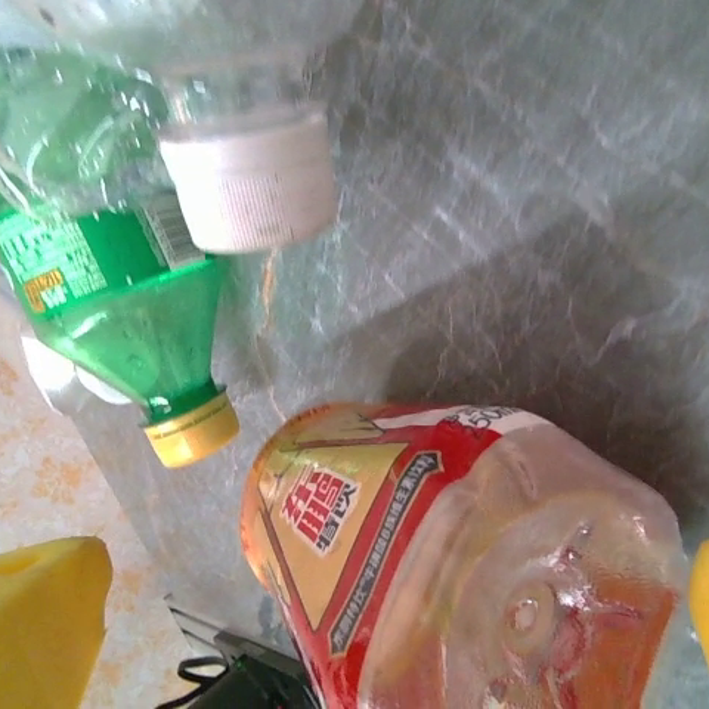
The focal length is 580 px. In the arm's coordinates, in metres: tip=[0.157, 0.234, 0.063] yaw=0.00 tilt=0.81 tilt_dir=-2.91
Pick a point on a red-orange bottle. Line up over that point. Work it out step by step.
Red-orange bottle: at (467, 562)
Spot straight below the gripper: (402, 566)
Gap right in the image ≈ 0.011 m
Gap up in the image ≈ 0.008 m
Image right, in the arm's axes = (cos(yaw), sin(yaw)) = (cos(0.00), sin(0.00)) = (1.000, 0.000)
Image up, in the arm's axes = (-sin(yaw), cos(yaw)) = (0.000, 1.000)
Move = gap right × image right + gap up × image up = 0.011 × (1.000, 0.000) + 0.008 × (0.000, 1.000) = (0.011, 0.008) m
Goal = tip + move = (0.157, 0.234) + (0.011, 0.008) = (0.168, 0.242) m
Length of the move = √(0.011² + 0.008²) = 0.014 m
Already lined up (within 0.02 m)? 0.014 < 0.02, so yes
